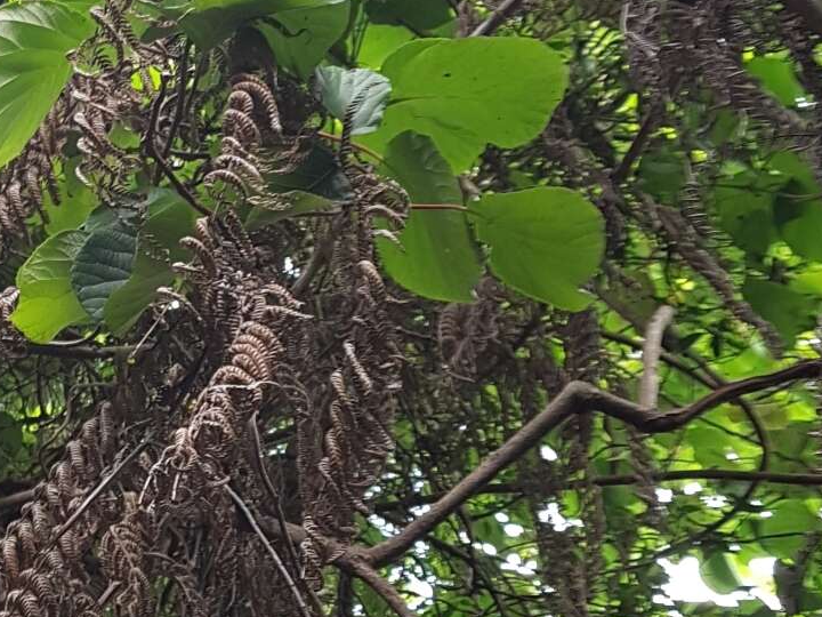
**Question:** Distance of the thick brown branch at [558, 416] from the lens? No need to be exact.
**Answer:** I'd say 899 mm.

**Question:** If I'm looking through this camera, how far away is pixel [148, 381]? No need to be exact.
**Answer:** 901 mm or so.

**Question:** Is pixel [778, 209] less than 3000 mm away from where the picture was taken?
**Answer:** yes

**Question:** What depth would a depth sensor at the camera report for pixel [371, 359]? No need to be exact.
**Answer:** Roughly 869 mm from the viewpoint.

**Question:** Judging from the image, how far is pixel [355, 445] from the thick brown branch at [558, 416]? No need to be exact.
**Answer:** Around 131 mm.

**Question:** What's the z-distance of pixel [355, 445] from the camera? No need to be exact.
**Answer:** It's 862 mm away.

